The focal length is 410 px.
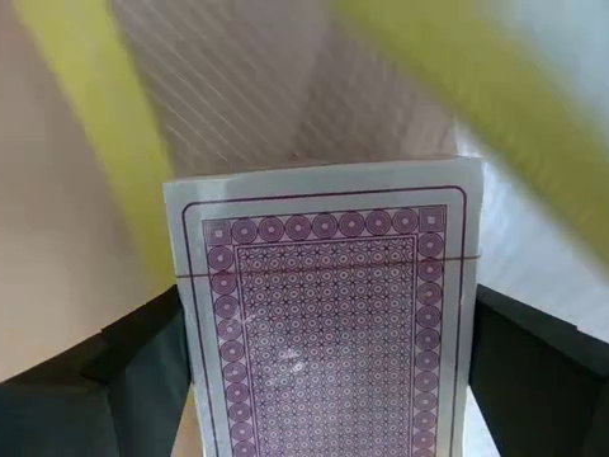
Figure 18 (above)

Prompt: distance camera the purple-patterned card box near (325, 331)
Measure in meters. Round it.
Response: 0.09 metres

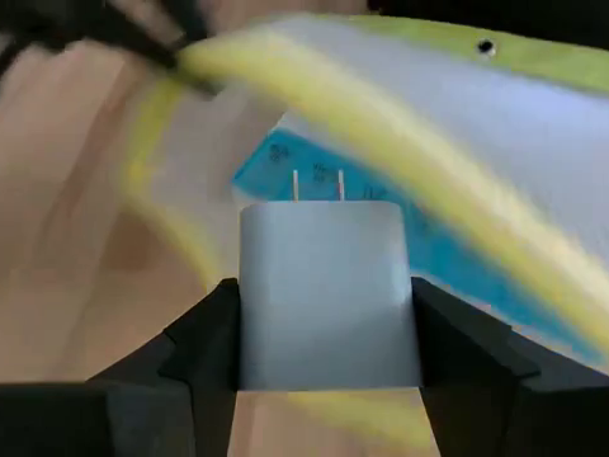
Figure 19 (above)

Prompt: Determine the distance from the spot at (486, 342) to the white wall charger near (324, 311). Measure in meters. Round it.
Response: 0.03 metres

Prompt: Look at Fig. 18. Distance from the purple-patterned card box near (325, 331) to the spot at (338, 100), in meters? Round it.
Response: 0.06 metres

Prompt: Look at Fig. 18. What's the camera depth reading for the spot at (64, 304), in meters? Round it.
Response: 0.12 metres

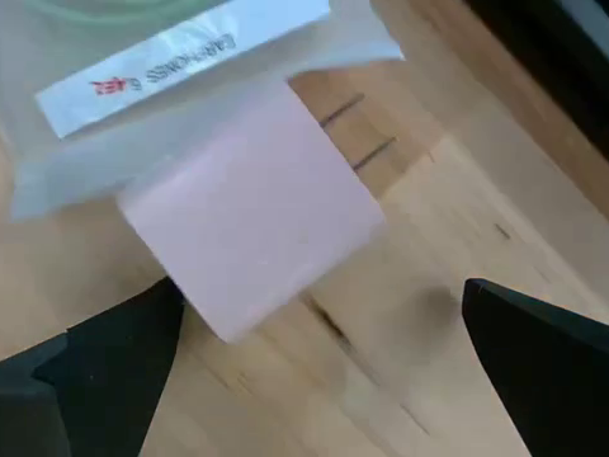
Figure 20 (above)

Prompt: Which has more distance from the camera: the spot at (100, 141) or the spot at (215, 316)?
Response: the spot at (100, 141)

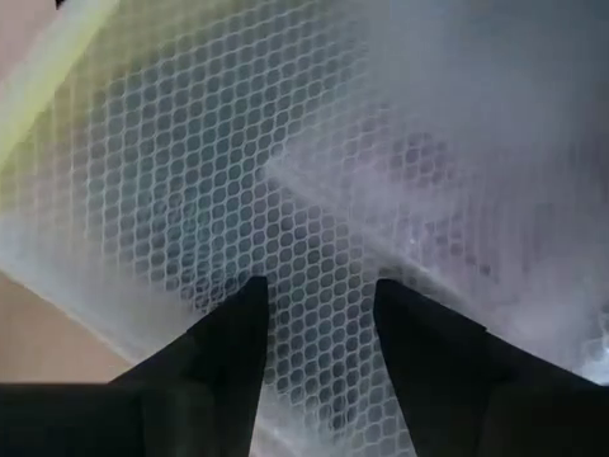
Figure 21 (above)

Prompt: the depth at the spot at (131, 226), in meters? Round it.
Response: 0.11 metres

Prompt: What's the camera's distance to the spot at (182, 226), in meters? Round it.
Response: 0.11 metres

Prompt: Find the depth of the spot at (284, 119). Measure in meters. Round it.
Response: 0.12 metres

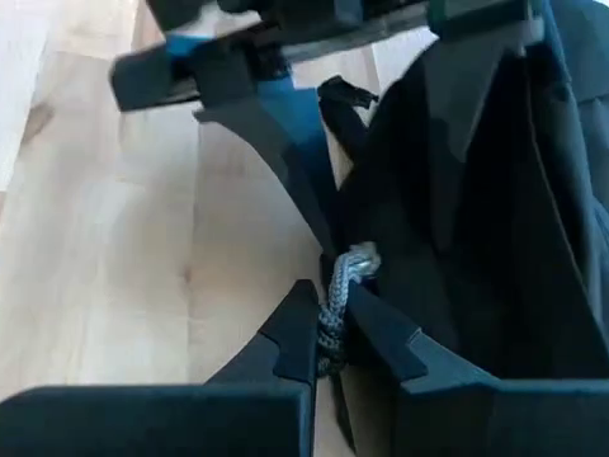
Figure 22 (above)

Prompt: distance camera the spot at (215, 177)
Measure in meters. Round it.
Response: 0.23 metres

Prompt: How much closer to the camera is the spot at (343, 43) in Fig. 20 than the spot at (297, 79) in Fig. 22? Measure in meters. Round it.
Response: 0.18 metres

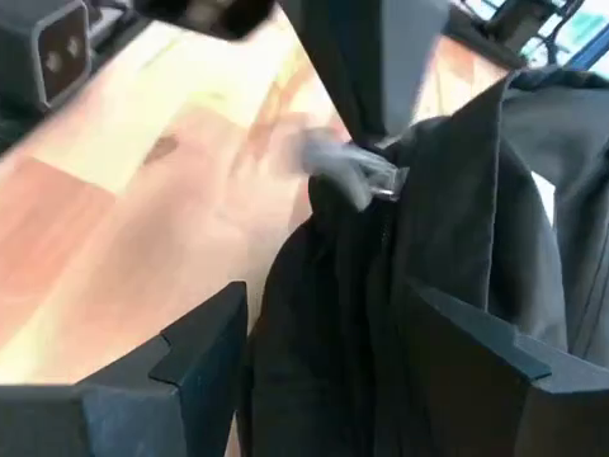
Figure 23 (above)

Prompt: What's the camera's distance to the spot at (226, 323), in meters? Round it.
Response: 0.08 metres

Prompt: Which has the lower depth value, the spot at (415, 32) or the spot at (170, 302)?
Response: the spot at (415, 32)

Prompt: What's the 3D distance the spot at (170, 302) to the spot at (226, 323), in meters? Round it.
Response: 0.11 metres

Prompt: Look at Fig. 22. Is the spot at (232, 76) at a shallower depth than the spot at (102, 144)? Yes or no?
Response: yes

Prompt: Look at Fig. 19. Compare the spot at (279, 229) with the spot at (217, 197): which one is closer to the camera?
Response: the spot at (279, 229)

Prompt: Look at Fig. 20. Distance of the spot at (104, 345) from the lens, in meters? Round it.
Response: 0.07 metres

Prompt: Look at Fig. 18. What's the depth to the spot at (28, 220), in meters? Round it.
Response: 0.11 metres

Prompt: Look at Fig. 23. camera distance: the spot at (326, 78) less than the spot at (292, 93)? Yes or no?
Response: yes

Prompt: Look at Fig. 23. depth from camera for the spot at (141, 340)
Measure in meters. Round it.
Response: 0.16 metres

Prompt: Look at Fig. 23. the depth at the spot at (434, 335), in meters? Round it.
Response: 0.08 metres

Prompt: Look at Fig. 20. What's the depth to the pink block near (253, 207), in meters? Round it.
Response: 0.08 metres

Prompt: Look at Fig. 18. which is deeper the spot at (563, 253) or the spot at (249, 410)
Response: the spot at (563, 253)

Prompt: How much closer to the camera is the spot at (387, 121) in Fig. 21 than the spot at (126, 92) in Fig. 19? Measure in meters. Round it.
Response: 0.19 metres

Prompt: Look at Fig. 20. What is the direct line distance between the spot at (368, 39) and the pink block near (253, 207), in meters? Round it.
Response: 0.06 metres

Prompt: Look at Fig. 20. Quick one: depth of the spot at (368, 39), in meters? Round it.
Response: 0.11 metres

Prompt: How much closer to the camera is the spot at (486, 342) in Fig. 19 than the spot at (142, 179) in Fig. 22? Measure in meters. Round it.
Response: 0.14 metres

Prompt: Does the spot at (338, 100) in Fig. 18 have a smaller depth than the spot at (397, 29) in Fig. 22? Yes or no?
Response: yes

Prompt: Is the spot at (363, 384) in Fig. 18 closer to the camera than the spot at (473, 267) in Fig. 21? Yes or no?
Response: yes

